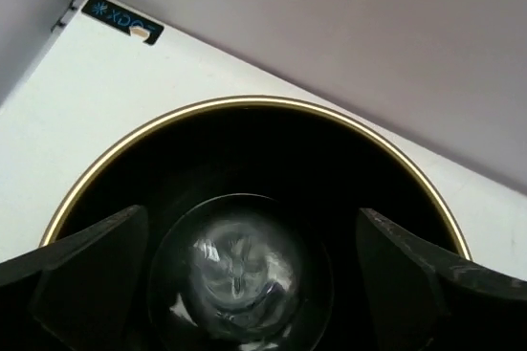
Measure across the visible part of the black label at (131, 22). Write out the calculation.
Physical span ≈ 11.2 cm
Endpoints: (86, 2), (159, 36)
Span in the image = √((159 − 86)² + (36 − 2)²) = 81 px
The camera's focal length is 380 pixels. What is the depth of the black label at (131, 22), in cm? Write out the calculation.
Distance = focal length × physical span ÷ span in the image = 380 × 11.2 ÷ 81 = 52.5 cm
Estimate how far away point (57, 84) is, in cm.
47.3
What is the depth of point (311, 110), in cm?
21.3
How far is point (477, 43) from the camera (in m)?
0.317
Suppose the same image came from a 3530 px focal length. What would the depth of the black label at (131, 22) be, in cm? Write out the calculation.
Distance = focal length × physical span ÷ span in the image = 3530 × 11.2 ÷ 81 = 488.1 cm
